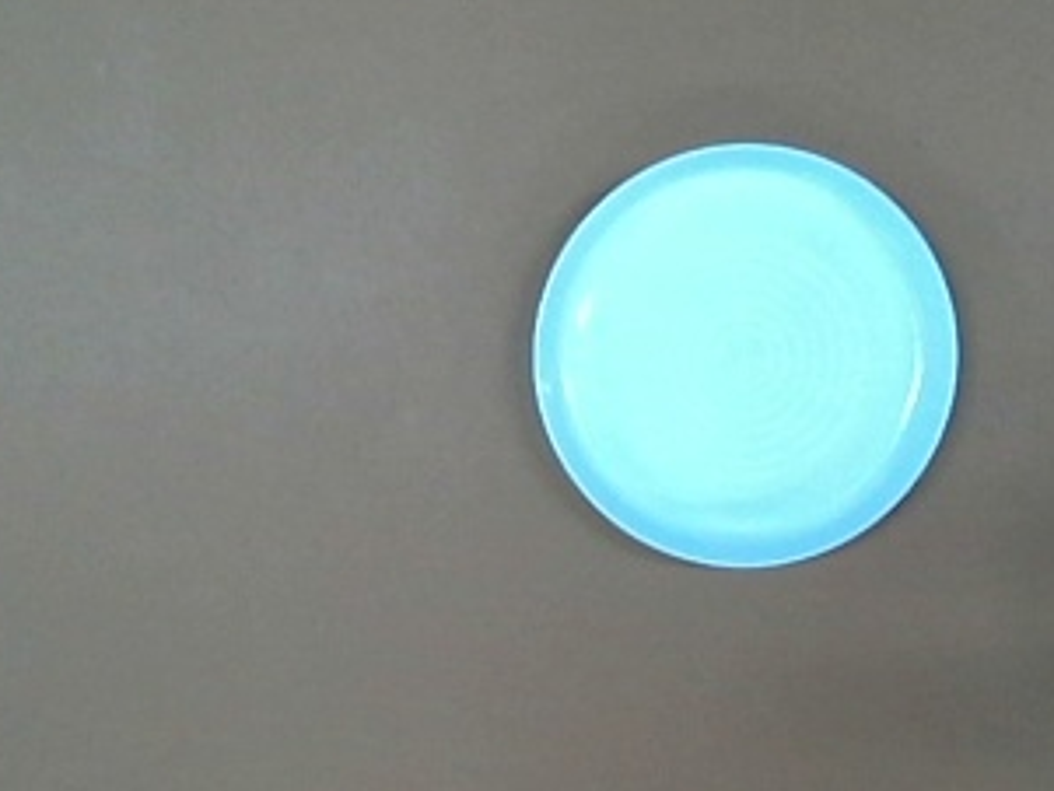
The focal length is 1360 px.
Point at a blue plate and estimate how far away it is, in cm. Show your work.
Location: (747, 355)
Edges: (534, 357), (957, 357)
Span in the image = 957 − 534 = 423 px
Actual span ≈ 18.7 cm
Depth = focal length × actual span / span in the image = 1360 × 18.7 / 423 = 60.1 cm
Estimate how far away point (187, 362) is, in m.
0.62
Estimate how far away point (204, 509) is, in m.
0.63
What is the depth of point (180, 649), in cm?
63.2
